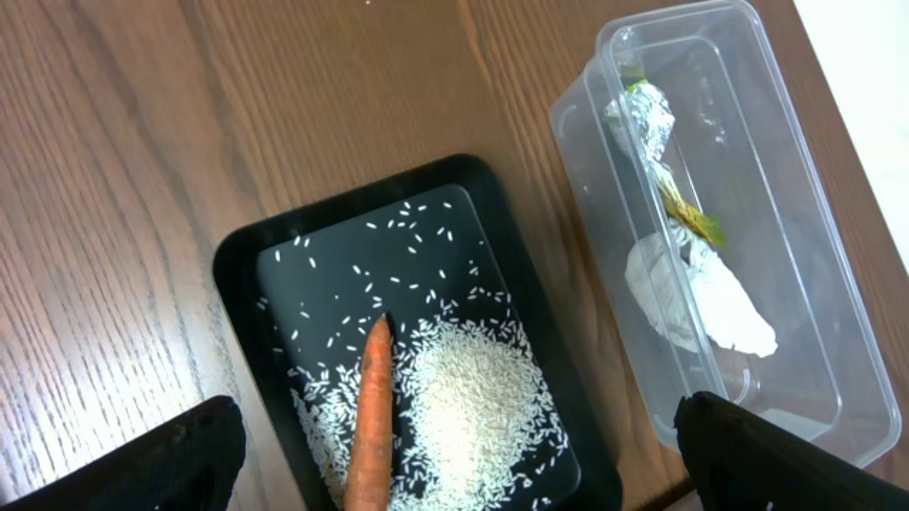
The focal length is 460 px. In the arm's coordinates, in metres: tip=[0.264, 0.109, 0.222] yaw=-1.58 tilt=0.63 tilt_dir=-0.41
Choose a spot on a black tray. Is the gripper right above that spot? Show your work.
Black tray: at (314, 291)
Spot straight below the gripper: (362, 344)
Error right in the image ≈ -0.032 m
Error up in the image ≈ 0.034 m
Image right, in the arm's axes = (cos(yaw), sin(yaw)) = (cos(-1.58), sin(-1.58)) = (-0.009, -1.000)
Image up, in the arm's axes = (-sin(yaw), cos(yaw)) = (1.000, -0.009)
Move = error right · image right + error up · image up = -0.032 · (-0.009, -1.000) + 0.034 · (1.000, -0.009) = (0.034, 0.032) m
Goal = tip + move = (0.264, 0.109) + (0.034, 0.032) = (0.298, 0.141) m
Length of the move = √(0.034² + 0.032²) = 0.047 m
Lined up (within 0.02 m)? 0.047 ≥ 0.02, so no
